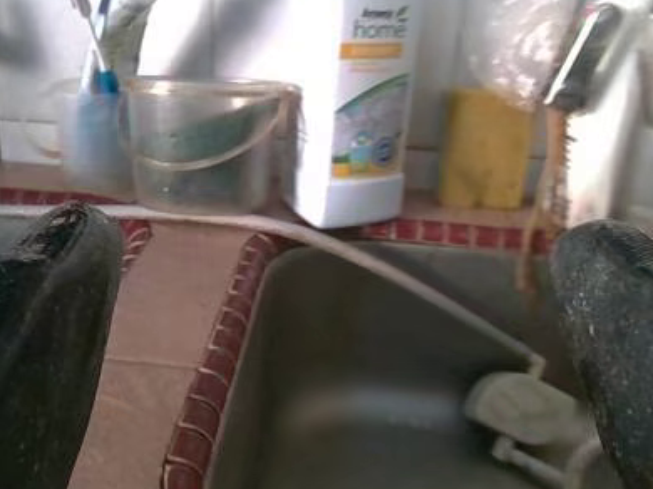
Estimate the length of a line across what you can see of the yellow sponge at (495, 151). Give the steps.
Physical size: about 6.4 cm
Endpoints: (445, 144), (529, 157)
Apparent size = sqrt((529 - 445)^2 + (157 - 144)^2) = 85 px
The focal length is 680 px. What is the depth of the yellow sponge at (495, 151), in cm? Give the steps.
Depth = focal length * physical size / apparent size = 680 * 6.4 / 85 = 51.2 cm
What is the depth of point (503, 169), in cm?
51.3
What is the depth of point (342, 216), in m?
0.47
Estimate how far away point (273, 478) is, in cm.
45.9
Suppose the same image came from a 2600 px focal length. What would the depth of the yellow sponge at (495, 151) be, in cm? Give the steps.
Depth = focal length * physical size / apparent size = 2600 * 6.4 / 85 = 195.8 cm
